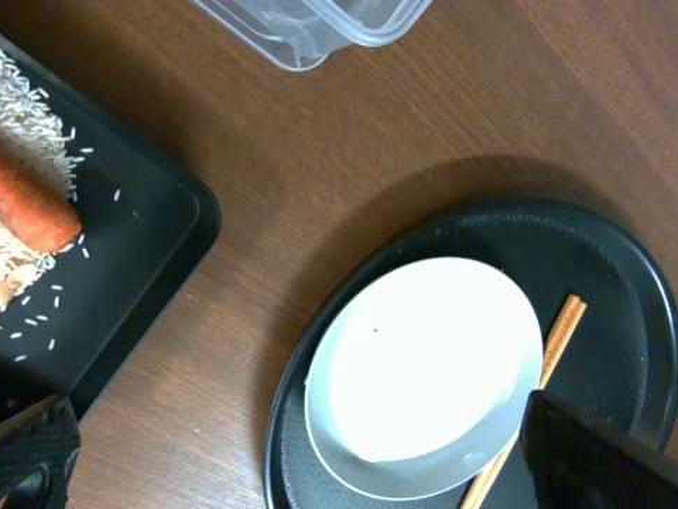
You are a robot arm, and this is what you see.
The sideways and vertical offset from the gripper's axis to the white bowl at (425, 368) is 92 millimeters right and 154 millimeters down.
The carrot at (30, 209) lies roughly 196 millimeters from the fingertips.
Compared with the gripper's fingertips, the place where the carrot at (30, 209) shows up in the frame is higher.
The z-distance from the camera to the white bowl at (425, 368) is 343 millimeters.
